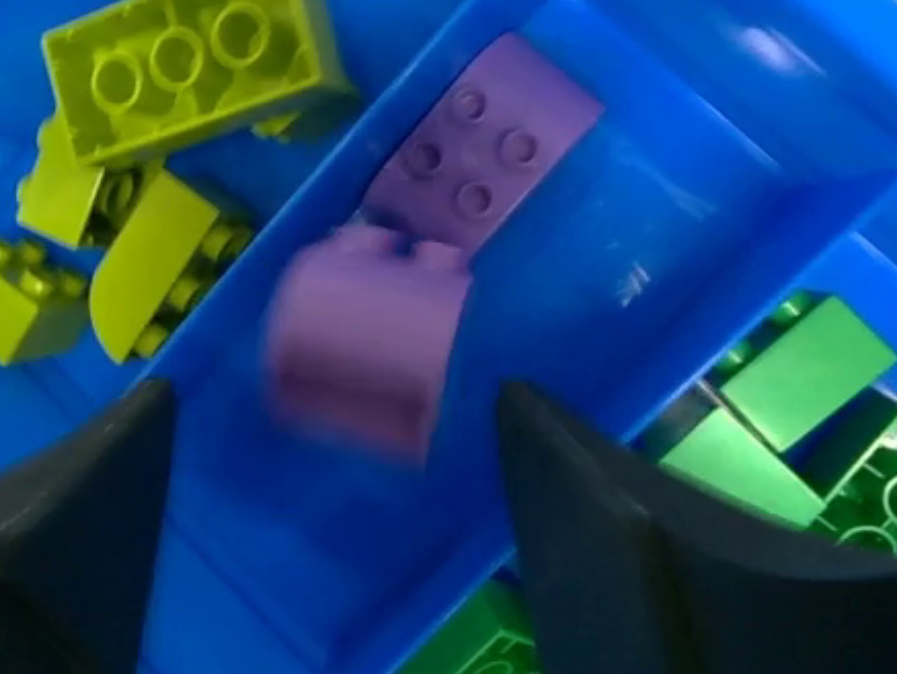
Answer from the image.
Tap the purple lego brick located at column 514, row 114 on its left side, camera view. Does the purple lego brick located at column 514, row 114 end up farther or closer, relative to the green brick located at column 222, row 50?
farther

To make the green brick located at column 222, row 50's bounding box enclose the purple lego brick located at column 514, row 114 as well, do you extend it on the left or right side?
right

